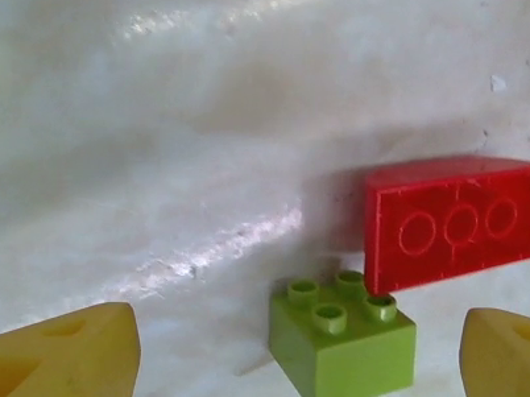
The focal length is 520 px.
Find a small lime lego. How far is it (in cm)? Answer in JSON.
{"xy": [342, 340], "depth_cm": 13.4}
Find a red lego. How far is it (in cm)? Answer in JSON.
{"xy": [452, 220], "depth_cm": 15.3}
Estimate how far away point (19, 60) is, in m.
0.118
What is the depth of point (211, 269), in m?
0.148
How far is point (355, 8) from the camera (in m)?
0.152
